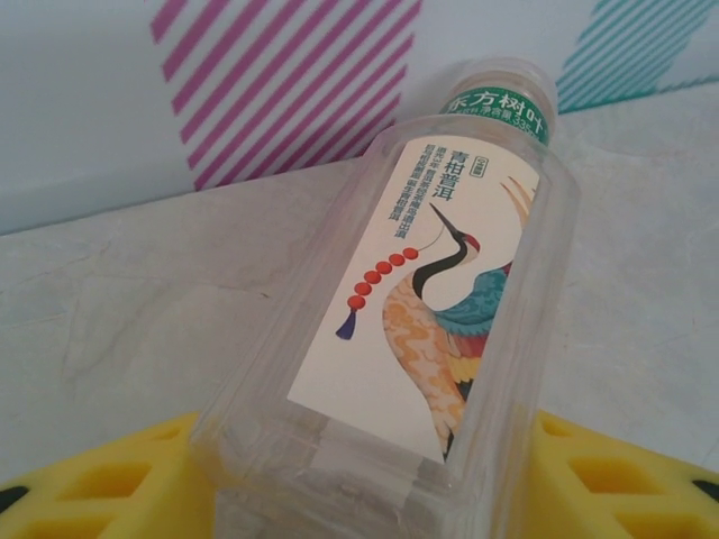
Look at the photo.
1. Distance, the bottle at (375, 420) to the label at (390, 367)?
0.4 inches
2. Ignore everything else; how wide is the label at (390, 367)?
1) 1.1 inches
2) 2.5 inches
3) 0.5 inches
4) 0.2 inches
1
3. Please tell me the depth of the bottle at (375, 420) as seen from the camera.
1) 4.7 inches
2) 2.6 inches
2
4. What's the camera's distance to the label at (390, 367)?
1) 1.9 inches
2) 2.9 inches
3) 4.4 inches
2
